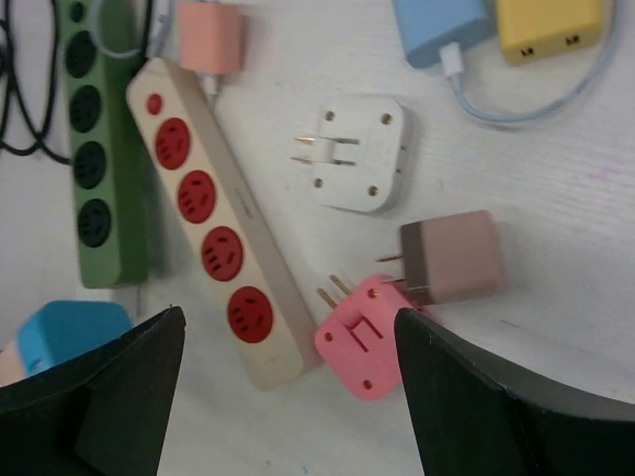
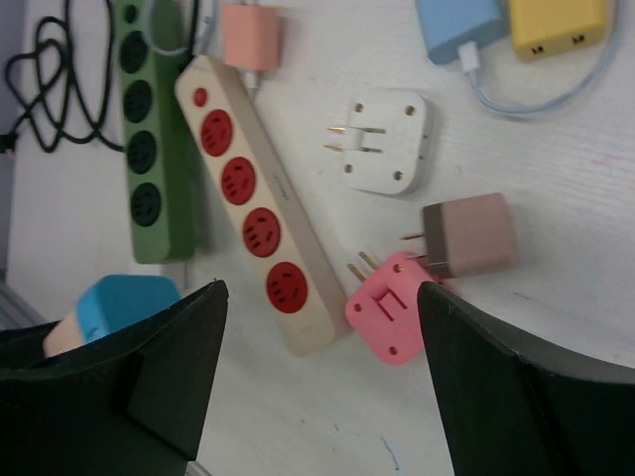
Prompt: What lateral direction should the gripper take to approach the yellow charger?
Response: right

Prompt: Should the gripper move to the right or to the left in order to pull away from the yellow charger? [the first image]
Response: left

